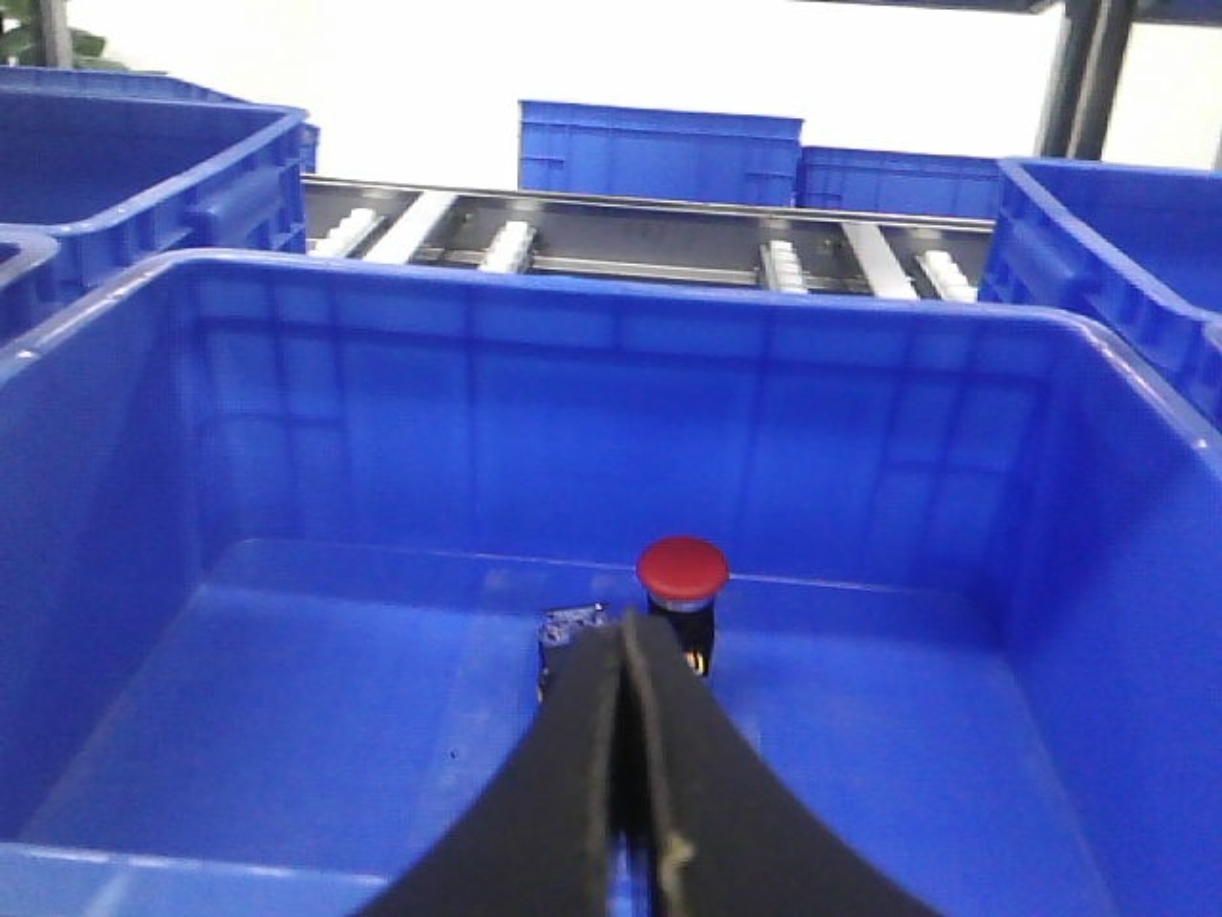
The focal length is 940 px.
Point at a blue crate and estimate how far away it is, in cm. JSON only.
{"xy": [579, 148], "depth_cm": 144.8}
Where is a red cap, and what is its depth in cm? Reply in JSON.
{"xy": [680, 568], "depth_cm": 39.4}
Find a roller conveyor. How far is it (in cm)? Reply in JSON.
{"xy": [778, 249], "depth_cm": 108.6}
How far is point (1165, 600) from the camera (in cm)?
33.6
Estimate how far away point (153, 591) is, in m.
0.431
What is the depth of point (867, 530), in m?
0.482
